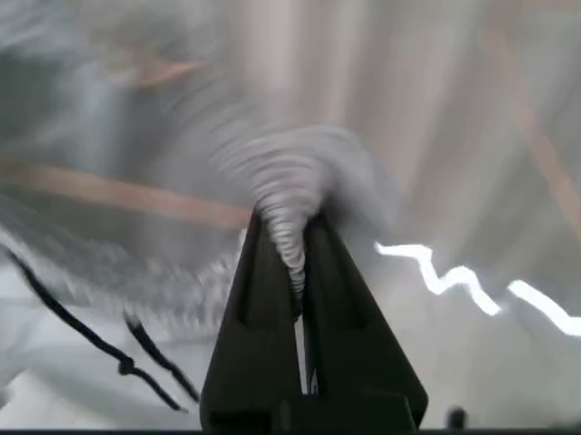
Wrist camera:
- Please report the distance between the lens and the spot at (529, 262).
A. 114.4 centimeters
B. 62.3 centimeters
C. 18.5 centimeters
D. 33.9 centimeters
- A
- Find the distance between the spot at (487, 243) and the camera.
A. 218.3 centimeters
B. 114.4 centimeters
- B
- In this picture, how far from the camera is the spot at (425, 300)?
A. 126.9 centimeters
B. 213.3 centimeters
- A
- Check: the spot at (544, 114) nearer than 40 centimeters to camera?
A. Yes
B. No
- B
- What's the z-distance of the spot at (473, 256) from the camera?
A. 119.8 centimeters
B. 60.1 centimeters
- A
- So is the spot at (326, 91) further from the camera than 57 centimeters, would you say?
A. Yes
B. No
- A
